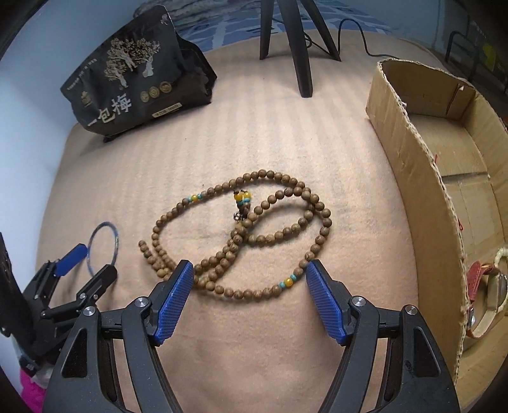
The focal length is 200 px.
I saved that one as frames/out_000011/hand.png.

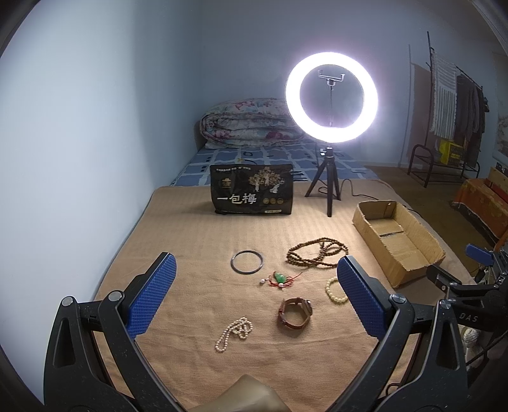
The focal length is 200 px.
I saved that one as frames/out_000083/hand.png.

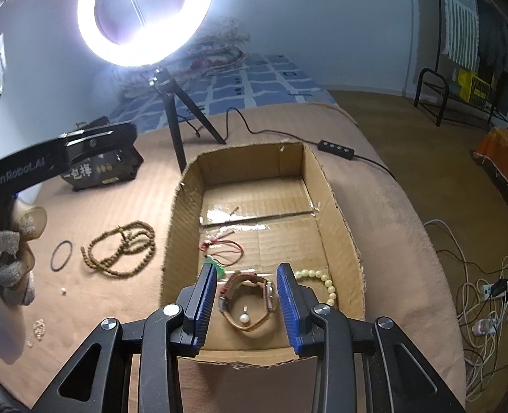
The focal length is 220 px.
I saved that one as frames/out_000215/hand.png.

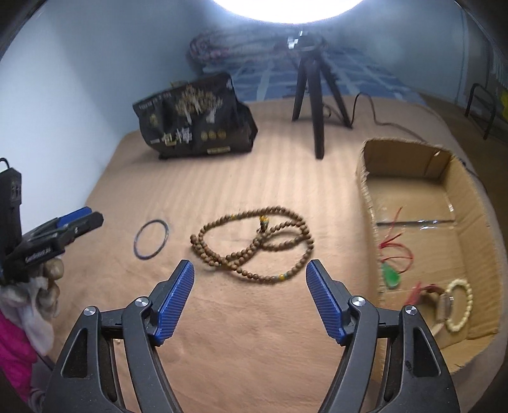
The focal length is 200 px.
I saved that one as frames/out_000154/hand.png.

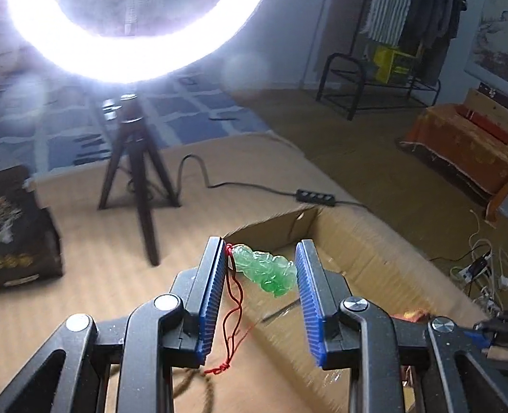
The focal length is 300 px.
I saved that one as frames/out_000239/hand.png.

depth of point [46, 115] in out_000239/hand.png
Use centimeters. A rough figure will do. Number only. 59
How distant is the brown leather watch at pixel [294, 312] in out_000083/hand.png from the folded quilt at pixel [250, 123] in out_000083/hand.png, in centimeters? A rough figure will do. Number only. 114
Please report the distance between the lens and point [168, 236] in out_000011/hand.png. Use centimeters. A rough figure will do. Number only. 16
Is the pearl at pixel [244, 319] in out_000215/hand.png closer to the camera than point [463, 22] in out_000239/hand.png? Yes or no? Yes
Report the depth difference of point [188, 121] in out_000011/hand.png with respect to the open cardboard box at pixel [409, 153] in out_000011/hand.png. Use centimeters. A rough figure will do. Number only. 13
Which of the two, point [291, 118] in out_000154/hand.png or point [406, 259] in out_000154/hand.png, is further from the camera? point [291, 118] in out_000154/hand.png
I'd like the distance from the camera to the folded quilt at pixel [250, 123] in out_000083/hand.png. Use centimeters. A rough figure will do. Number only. 120
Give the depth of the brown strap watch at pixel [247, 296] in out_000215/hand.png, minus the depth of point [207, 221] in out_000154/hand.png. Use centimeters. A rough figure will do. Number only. -6
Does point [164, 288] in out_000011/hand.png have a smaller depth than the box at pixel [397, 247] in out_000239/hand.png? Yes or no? Yes
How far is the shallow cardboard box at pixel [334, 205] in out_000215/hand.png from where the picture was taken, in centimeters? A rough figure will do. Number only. 21
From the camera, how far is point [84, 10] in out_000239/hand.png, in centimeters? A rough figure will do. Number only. 19
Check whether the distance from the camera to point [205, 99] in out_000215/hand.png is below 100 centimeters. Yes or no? Yes
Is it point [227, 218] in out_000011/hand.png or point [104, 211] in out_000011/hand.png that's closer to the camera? point [227, 218] in out_000011/hand.png
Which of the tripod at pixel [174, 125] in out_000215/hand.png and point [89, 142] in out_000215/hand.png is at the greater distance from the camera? tripod at pixel [174, 125] in out_000215/hand.png
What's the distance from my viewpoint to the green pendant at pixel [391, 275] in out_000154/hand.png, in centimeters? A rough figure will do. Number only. 16
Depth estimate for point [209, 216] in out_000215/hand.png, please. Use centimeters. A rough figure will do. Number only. 29
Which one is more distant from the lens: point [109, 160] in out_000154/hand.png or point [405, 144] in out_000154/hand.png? point [109, 160] in out_000154/hand.png
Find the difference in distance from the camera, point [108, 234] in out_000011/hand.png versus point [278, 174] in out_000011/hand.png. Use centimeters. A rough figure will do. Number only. 4
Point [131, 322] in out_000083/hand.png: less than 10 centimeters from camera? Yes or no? Yes
